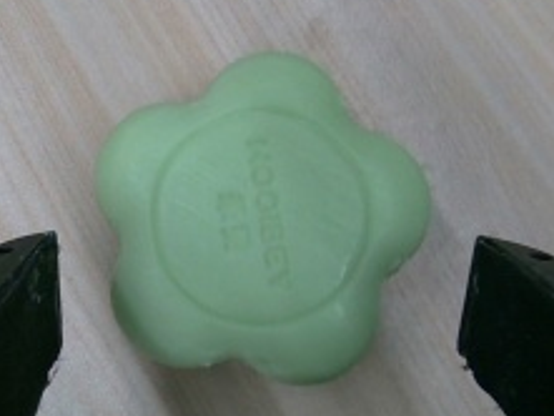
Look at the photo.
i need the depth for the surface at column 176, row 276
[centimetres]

9.7 centimetres

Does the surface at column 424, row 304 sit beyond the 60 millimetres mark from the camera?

Yes

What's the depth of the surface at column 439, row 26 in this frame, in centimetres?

14.3 centimetres

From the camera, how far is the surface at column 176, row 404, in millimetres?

129 millimetres

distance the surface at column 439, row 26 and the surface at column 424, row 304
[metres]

0.069 metres

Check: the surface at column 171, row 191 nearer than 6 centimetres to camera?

No

